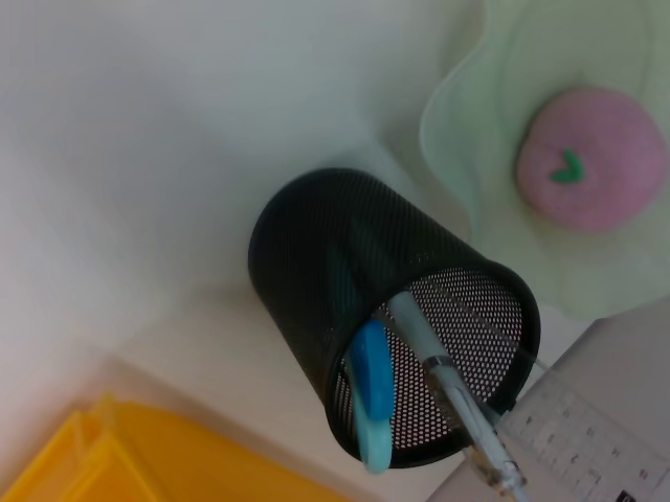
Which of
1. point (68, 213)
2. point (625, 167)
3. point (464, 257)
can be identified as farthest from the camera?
point (625, 167)

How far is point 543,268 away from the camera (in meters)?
0.340

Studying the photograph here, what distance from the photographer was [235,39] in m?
0.245

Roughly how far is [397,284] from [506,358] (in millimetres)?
57

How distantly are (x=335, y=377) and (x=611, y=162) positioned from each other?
169 mm

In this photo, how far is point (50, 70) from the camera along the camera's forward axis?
225mm

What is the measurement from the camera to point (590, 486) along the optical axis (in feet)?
0.665

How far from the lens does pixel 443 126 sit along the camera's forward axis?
0.970 ft

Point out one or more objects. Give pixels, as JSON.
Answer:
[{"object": "black mesh pen holder", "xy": [361, 277]}]

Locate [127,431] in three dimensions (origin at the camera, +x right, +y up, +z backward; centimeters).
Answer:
(-7.9, -6.6, -23.5)

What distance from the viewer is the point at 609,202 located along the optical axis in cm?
29.2

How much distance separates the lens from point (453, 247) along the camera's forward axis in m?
0.213

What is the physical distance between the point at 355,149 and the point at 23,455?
0.200 m

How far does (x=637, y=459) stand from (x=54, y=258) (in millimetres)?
220

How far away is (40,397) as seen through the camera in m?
0.274

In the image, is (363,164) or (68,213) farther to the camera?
(363,164)

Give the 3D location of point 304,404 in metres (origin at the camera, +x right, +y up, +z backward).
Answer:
(-0.020, -0.080, -0.333)

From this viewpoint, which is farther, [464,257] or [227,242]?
[227,242]
